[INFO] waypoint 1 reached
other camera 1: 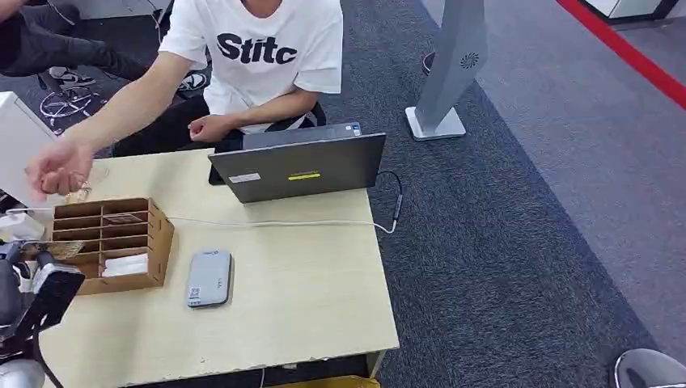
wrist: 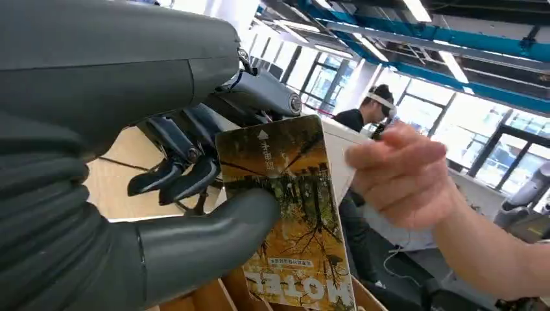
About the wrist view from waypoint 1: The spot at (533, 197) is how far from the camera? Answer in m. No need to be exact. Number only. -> 1.5
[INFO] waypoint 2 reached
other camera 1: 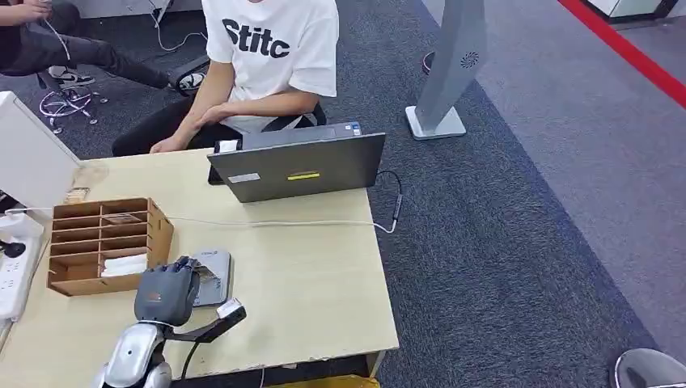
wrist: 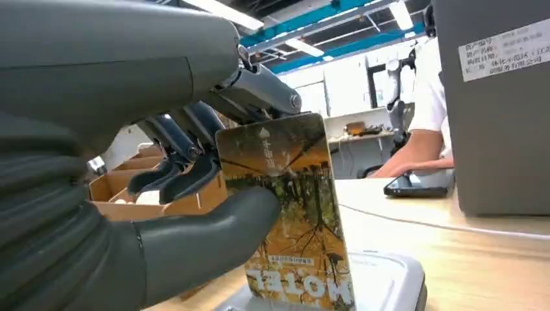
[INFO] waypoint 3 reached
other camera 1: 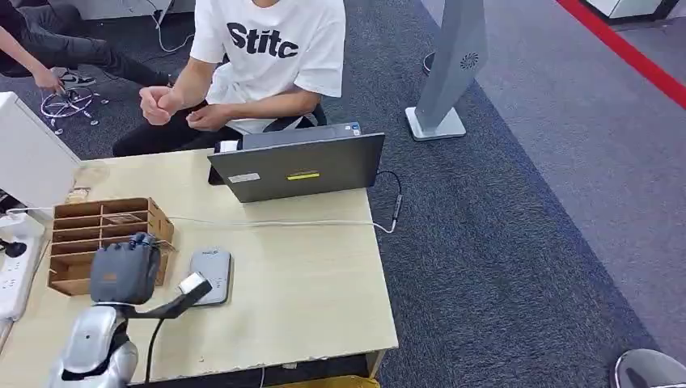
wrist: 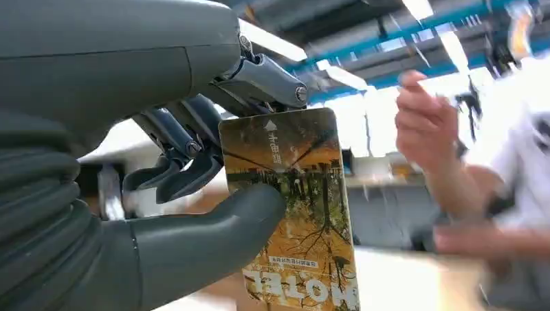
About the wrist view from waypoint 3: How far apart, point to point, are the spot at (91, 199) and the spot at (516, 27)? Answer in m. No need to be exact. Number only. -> 2.2
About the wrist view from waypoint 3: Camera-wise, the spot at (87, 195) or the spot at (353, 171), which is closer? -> spot at (87, 195)
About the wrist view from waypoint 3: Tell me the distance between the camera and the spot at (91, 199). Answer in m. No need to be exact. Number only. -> 1.0
